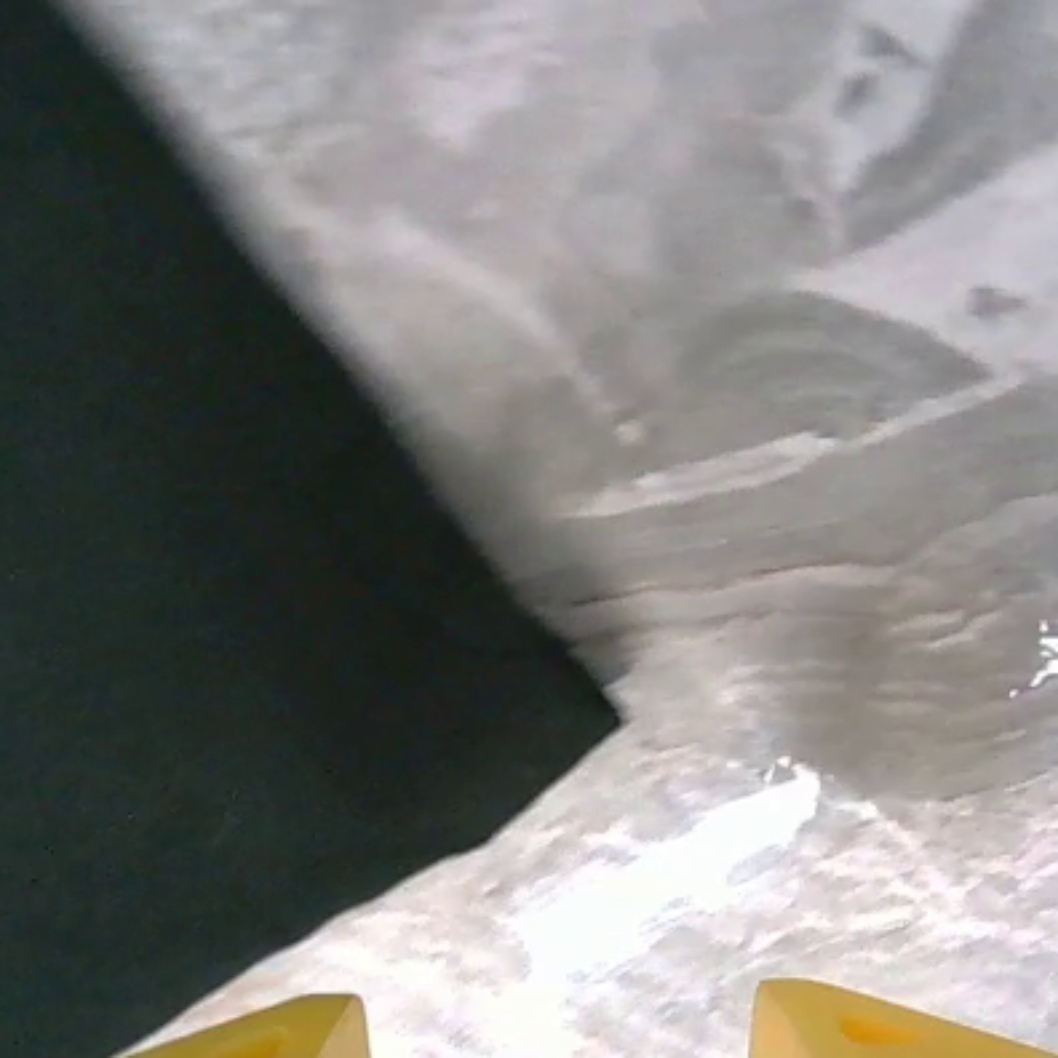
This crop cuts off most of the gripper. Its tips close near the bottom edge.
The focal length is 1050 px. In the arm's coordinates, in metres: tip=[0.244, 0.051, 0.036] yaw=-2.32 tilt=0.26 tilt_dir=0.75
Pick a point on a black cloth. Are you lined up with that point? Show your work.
Black cloth: at (108, 661)
Where the gripper would land: (620, 857)
Error right in the picture ≈ -0.059 m
Error up in the picture ≈ 0.020 m
Picture right, in the arm's axes = (cos(yaw), sin(yaw)) = (cos(-2.32), sin(-2.32)) = (-0.681, -0.732)
Picture up, in the arm's axes = (-sin(yaw), cos(yaw)) = (0.732, -0.681)
Move = error right × picture right + error up × picture up = -0.059 × (-0.681, -0.732) + 0.020 × (0.732, -0.681) = (0.055, 0.030) m
Goal = tip + move = (0.244, 0.051) + (0.055, 0.030) = (0.299, 0.081) m
Length of the move = √(0.055² + 0.030²) = 0.063 m
Lined up (within 0.02 m)? 0.063 ≥ 0.02, so no
